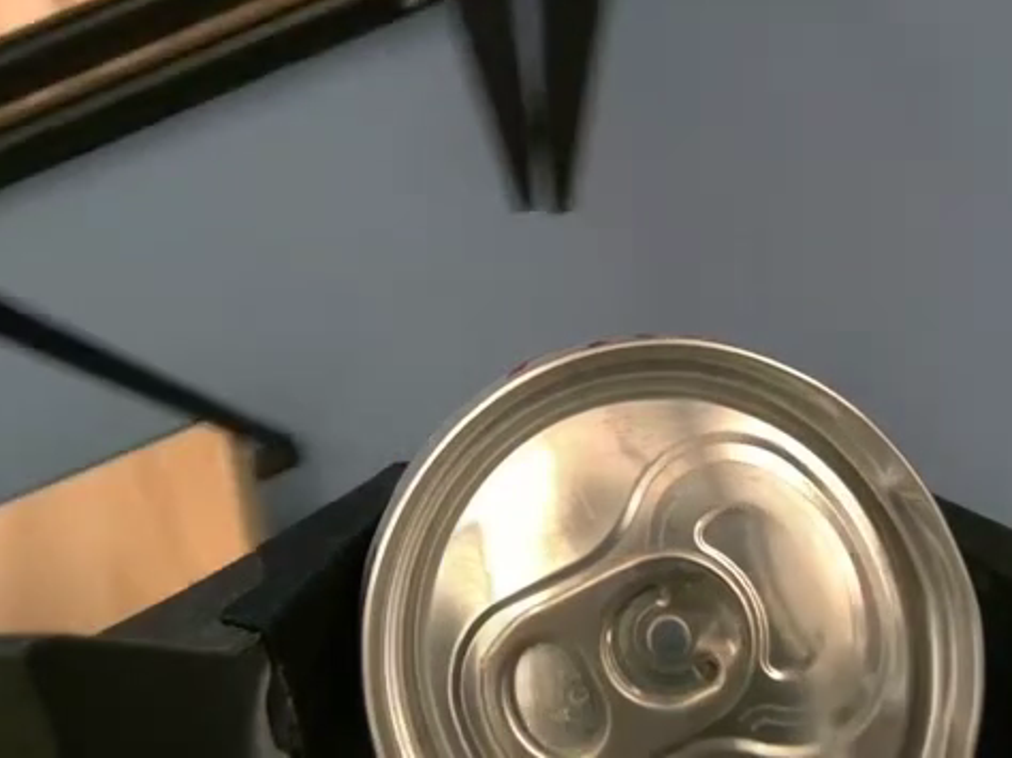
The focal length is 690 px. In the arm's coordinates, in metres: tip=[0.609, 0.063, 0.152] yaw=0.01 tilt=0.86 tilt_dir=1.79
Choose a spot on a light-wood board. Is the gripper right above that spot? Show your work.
Light-wood board: at (65, 556)
Where the gripper would land: (633, 504)
Gap right in the picture ≈ -0.198 m
Gap up in the picture ≈ 0.021 m (measured parallel to the ground, though from here the point appears below the landing spot)
Picture right, in the arm's axes = (cos(yaw), sin(yaw)) = (cos(0.01), sin(0.01)) = (1.000, 0.010)
Picture up, in the arm's axes = (-sin(yaw), cos(yaw)) = (-0.010, 1.000)
Move = gap right × picture right + gap up × picture up = -0.198 × (1.000, 0.010) + 0.021 × (-0.010, 1.000) = (-0.198, 0.019) m
New position = tip + move = (0.609, 0.063) + (-0.198, 0.019) = (0.411, 0.082) m
Length of the move = √((-0.198)² + 0.019²) = 0.199 m
Lined up (within 0.02 m)? 0.199 ≥ 0.02, so no
